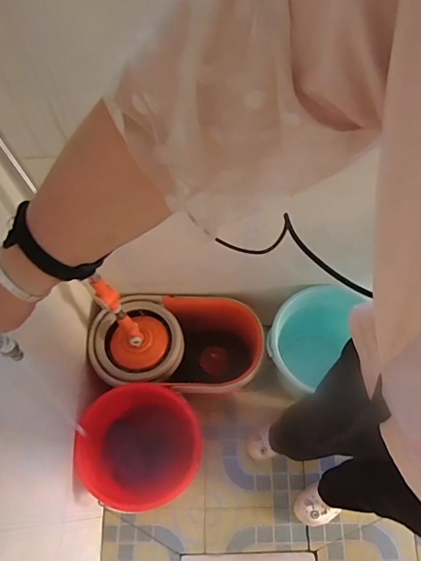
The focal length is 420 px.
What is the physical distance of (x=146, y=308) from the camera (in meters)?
1.263

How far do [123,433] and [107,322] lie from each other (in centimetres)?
30.9

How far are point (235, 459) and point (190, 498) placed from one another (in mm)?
202

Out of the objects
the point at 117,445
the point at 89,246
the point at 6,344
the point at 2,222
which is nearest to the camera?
the point at 89,246

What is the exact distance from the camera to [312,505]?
1.148 m

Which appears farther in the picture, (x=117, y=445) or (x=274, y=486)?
(x=274, y=486)

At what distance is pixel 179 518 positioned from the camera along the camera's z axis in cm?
120.8

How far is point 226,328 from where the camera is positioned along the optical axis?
136.0cm

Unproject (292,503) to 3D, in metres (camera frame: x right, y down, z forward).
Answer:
(0.255, 0.702, 1.195)

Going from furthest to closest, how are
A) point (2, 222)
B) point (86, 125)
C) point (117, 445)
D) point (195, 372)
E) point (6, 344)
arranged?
point (195, 372) → point (117, 445) → point (2, 222) → point (6, 344) → point (86, 125)

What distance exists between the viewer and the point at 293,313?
1.215 metres

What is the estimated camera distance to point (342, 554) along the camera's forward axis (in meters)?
1.145

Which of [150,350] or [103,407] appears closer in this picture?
[103,407]

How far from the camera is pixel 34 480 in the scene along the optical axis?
0.832 meters

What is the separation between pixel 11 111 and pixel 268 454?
1093mm

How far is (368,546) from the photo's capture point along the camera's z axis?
1.152 meters

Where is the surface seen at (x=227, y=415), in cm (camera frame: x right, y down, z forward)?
(5.7, 46.4, 135.1)

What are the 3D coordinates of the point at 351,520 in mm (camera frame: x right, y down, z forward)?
(443, 760, 1192)

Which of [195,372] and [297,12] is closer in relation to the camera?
[297,12]

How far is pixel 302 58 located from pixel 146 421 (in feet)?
3.462

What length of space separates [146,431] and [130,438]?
0.045 meters

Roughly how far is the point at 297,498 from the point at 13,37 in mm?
1244

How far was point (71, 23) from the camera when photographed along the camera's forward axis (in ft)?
1.851
